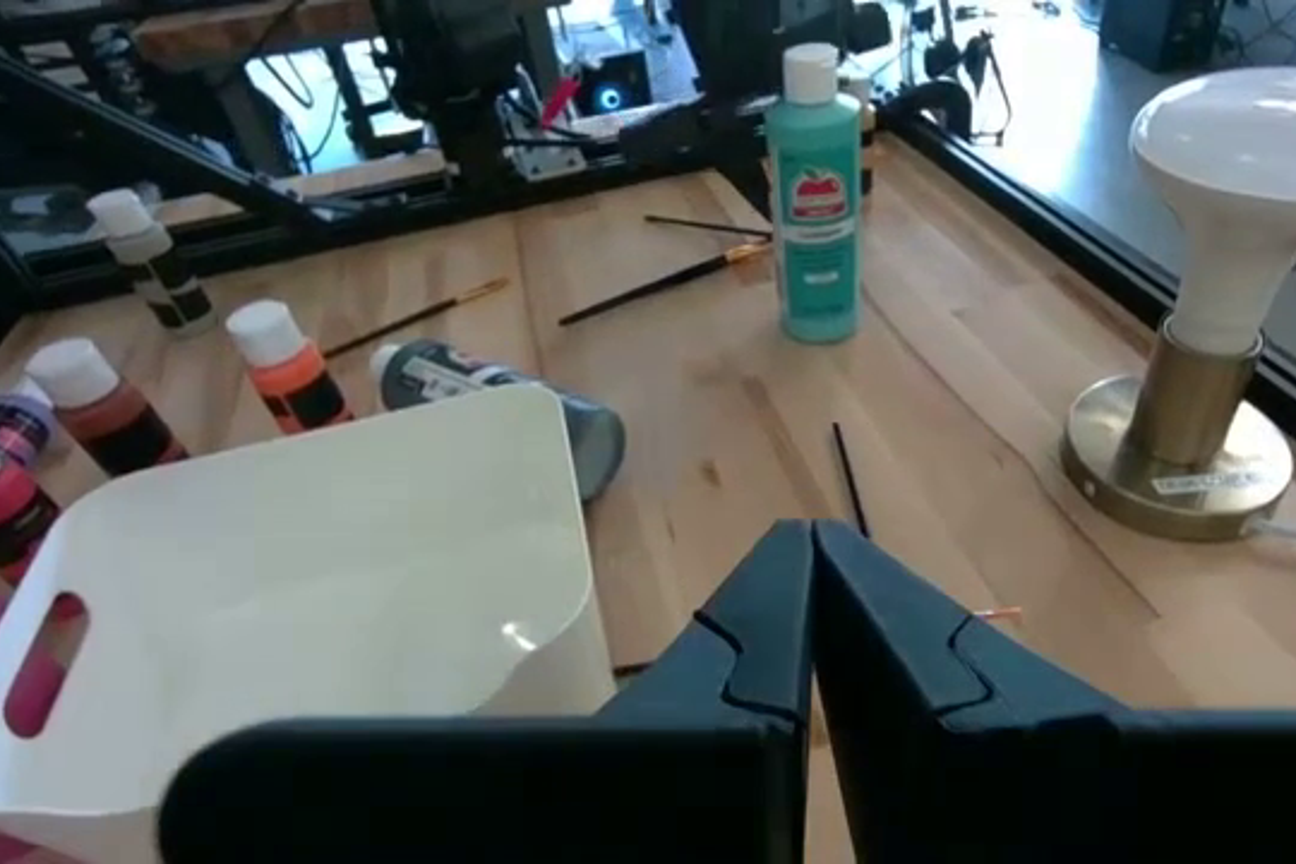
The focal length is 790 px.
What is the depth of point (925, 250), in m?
0.55
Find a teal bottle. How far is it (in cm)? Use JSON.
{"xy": [814, 116], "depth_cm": 39.0}
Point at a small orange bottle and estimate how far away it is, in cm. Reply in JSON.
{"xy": [298, 387], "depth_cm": 37.8}
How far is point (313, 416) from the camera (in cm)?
38.8
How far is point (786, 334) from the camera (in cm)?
48.5
